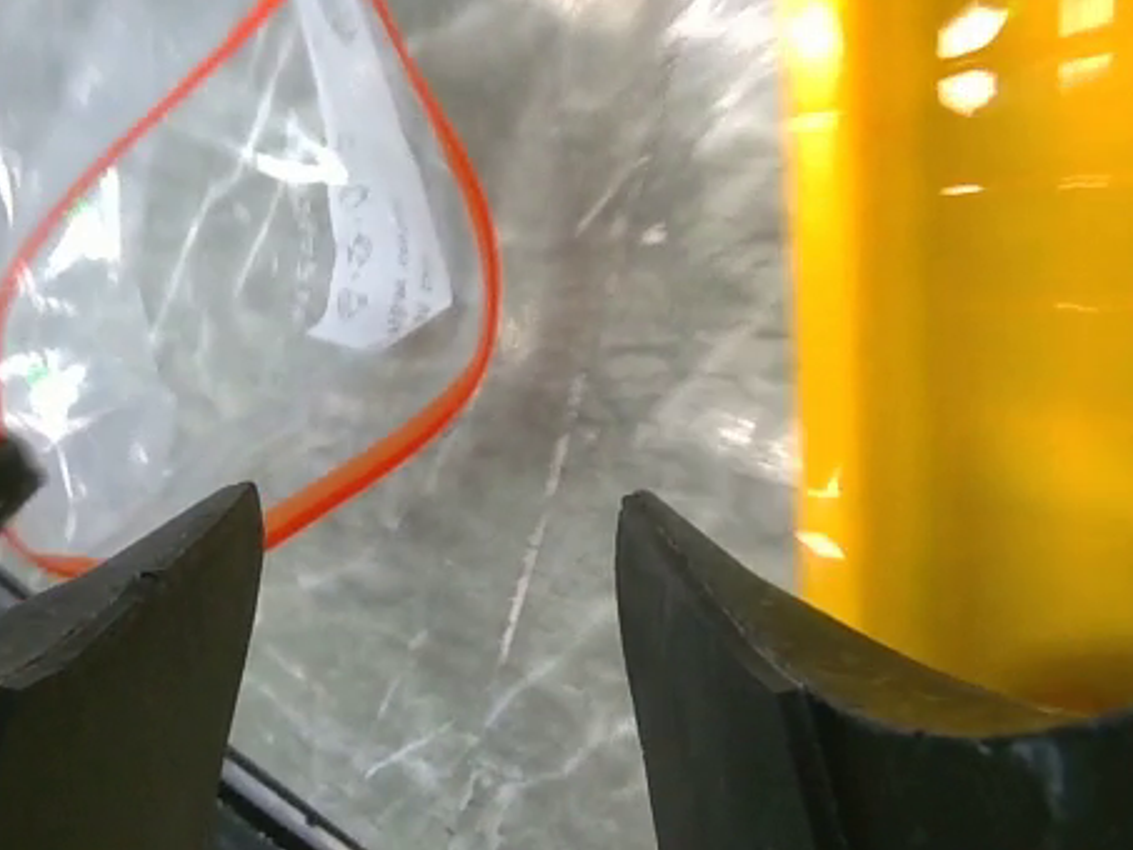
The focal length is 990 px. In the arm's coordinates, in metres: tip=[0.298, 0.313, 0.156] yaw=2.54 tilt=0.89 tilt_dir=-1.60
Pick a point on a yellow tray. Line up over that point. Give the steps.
Yellow tray: pixel (999, 248)
Going straight down, the gripper lands at: (746, 390)
Gap right in the picture ≈ 0.058 m
Gap up in the picture ≈ 0.039 m
Picture right, in the arm's axes = (cos(yaw), sin(yaw)) = (cos(2.54), sin(2.54)) = (-0.824, 0.566)
Picture up, in the arm's axes = (-sin(yaw), cos(yaw)) = (-0.566, -0.824)
Move = gap right × picture right + gap up × picture up = 0.058 × (-0.824, 0.566) + 0.039 × (-0.566, -0.824) = (-0.070, 0.001) m
Target = tip + move = (0.298, 0.313) + (-0.070, 0.001) = (0.228, 0.314) m
Distance to move = √((-0.070)² + 0.001²) = 0.070 m
Lined up already (within 0.02 m)? 0.070 ≥ 0.02, so no
